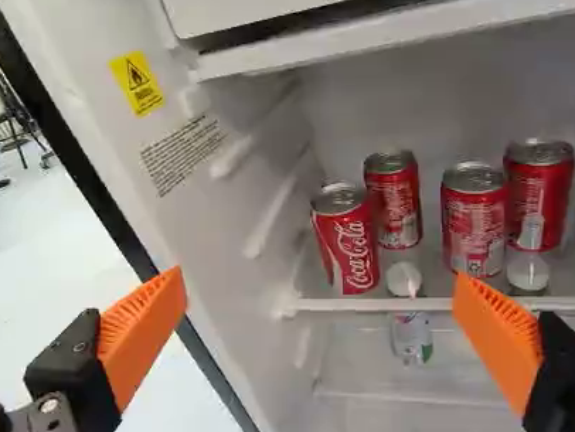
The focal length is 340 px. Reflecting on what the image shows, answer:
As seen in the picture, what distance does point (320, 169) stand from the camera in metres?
0.530

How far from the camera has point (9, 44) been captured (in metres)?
0.164

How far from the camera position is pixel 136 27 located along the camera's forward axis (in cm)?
20.6

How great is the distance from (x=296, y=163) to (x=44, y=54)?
0.303 meters

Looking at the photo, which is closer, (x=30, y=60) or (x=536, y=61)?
(x=30, y=60)

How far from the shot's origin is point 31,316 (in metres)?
1.126

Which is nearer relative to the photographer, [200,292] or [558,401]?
[558,401]

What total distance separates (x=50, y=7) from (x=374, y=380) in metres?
0.484

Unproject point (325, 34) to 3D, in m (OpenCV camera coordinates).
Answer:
(0.024, -0.113, 0.204)

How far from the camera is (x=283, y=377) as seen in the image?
370 mm

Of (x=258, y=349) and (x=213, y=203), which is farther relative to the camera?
(x=258, y=349)

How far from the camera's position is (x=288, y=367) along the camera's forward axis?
38.1cm

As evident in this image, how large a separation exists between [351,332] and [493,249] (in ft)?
0.920

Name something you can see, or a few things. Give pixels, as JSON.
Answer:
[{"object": "clear bottle", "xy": [410, 337]}]

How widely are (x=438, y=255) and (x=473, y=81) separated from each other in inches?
9.57

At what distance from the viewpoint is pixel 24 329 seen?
1.082 metres

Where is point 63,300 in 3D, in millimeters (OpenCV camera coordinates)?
(-696, 265, 1150)

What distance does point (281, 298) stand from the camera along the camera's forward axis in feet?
1.207
